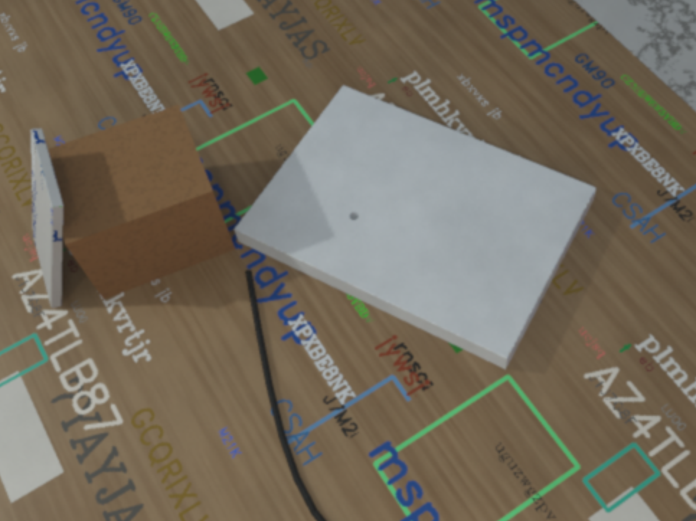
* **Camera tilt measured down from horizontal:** 60°
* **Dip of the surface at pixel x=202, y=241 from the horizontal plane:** 90°
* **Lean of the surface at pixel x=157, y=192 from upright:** 90°
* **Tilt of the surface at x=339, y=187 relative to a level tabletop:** 0°
